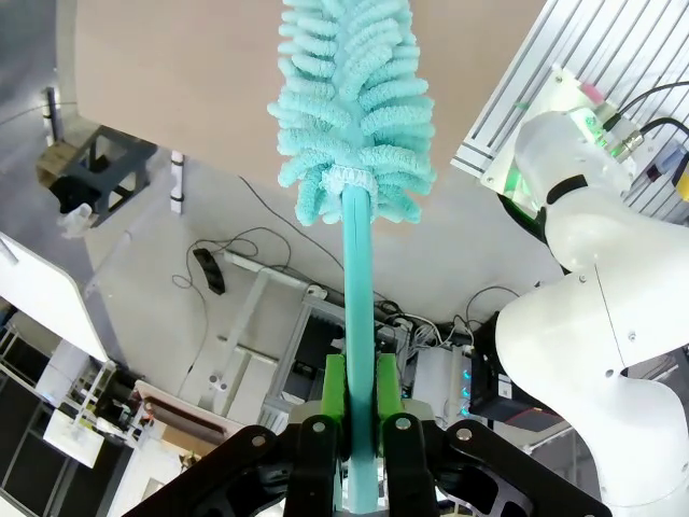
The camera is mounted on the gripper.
What is the depth value of the surface at 115,423?

Maybe 3.87 m.

How far back from the lens is the surface at 225,204?

Around 1.82 m.

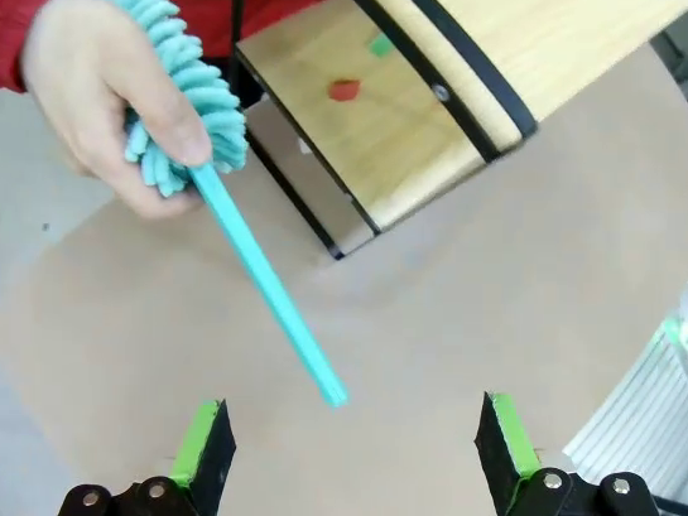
What is the depth value of the surface at 41,370?

Maybe 0.42 m.

How far back from the lens is the surface at 457,225?

Around 0.55 m.

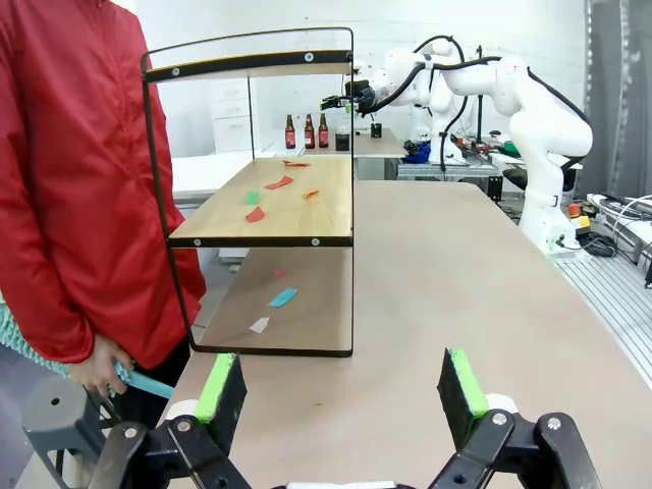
What is the depth value of the surface at 506,24?

Maybe 3.19 m.

How far back from the lens is the surface at 130,37?

Around 0.52 m.

